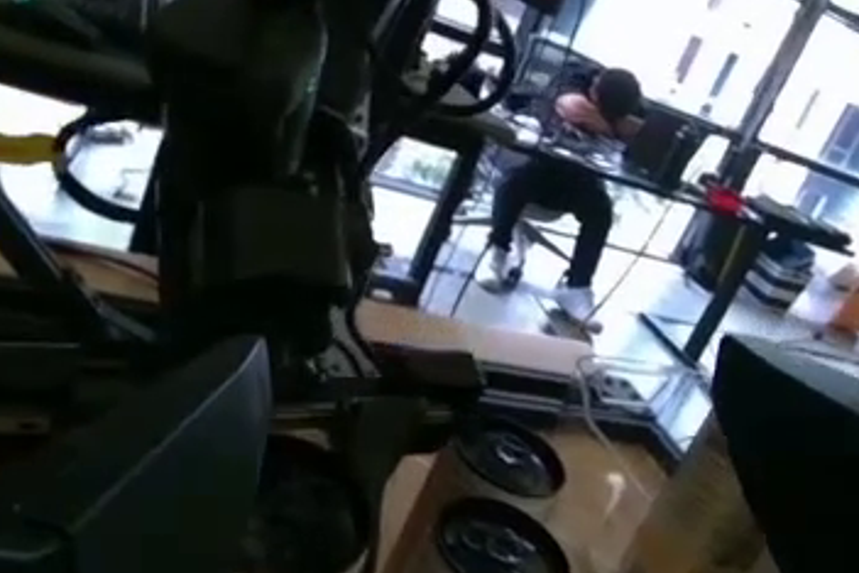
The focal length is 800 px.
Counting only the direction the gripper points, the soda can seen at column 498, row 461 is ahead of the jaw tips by 186mm.
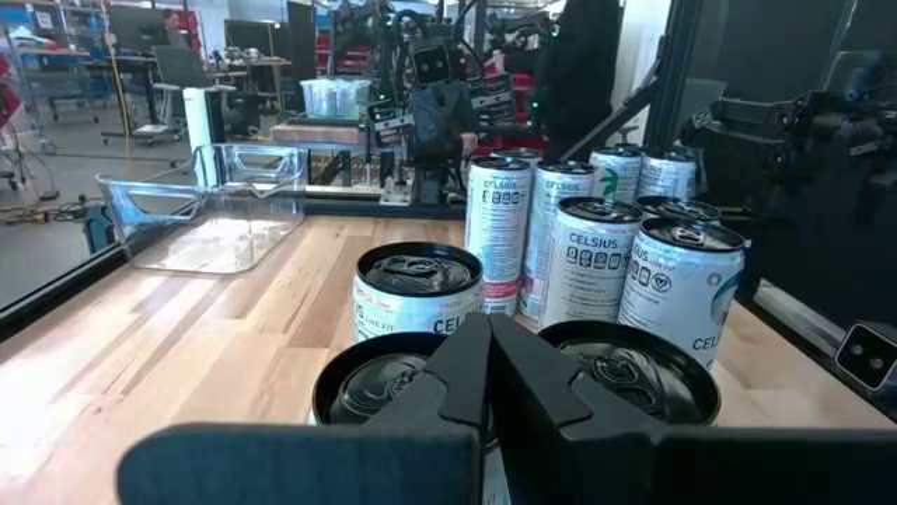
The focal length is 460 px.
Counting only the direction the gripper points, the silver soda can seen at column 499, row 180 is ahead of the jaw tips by 294mm.
